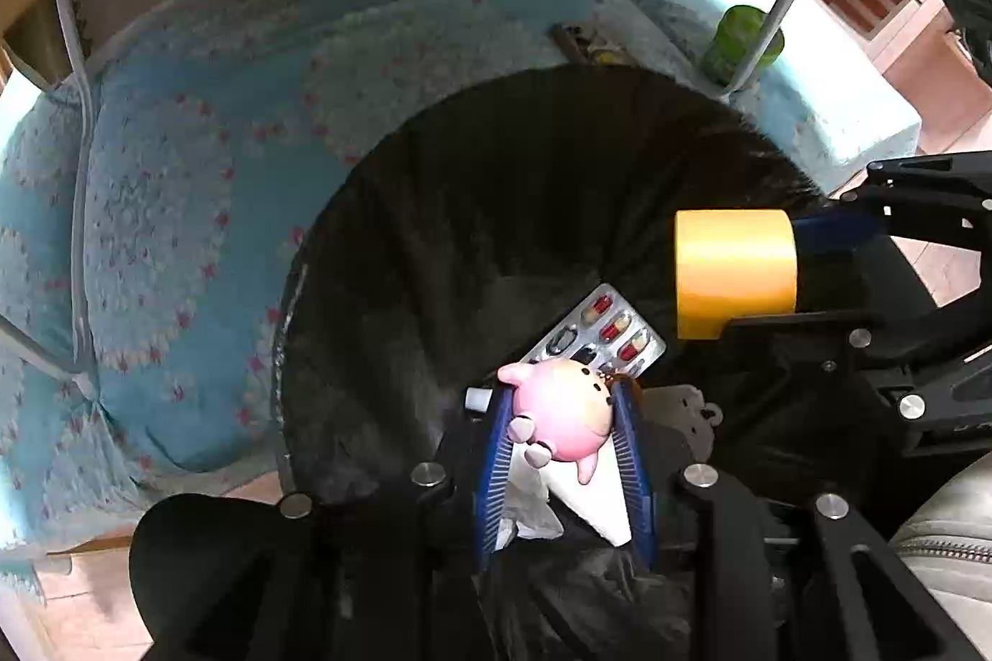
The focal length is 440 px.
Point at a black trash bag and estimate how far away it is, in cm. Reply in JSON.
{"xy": [529, 189], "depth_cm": 17.6}
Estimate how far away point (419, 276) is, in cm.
15.6
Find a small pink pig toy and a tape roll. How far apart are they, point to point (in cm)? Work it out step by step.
Small pink pig toy: pixel (560, 406), depth ≈ 10.5 cm
Tape roll: pixel (735, 261), depth ≈ 13.3 cm
Gap across the image ≈ 6.7 cm
Depth gap = 13.3 - 10.5 = 2.8 cm
Total distance = sqrt(gap across the image^2 + depth gap^2) = sqrt(6.7^2 + 2.8^2) = 7.3 cm
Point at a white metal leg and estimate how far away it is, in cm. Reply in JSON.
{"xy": [783, 9], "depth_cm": 29.2}
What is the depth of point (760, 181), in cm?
17.9
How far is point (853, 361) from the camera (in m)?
0.103
